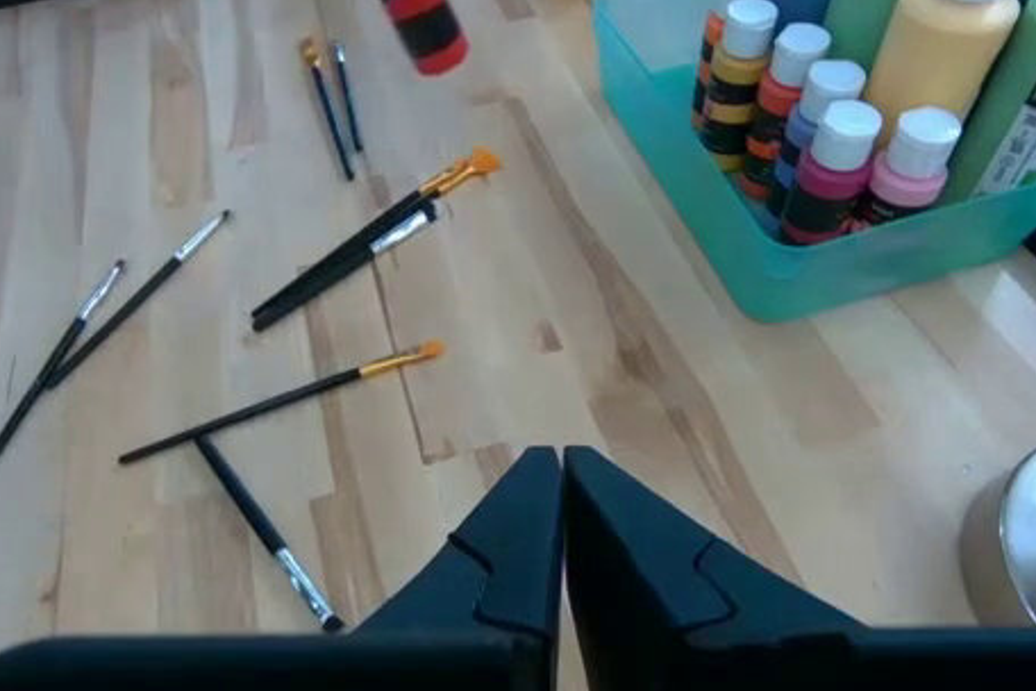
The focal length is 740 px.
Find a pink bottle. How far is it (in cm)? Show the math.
Position in the image: (834, 167)
Opposite edges: (798, 162), (864, 186)
Size in the image = √((864 - 798)² + (186 - 162)²) = 70 px
Real size ≈ 3.3 cm
Depth = focal length · real size / size in the image = 740 · 3.3 / 70 = 34.9 cm
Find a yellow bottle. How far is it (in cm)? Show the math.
Position in the image: (955, 12)
Opposite edges: (891, 22), (987, 70)
Size in the image = √((987 - 891)² + (70 - 22)²) = 107 px
Real size ≈ 4.7 cm
Depth = focal length · real size / size in the image = 740 · 4.7 / 107 = 32.5 cm
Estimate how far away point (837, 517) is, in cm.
32.9
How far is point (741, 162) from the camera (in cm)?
45.8
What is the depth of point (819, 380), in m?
0.372
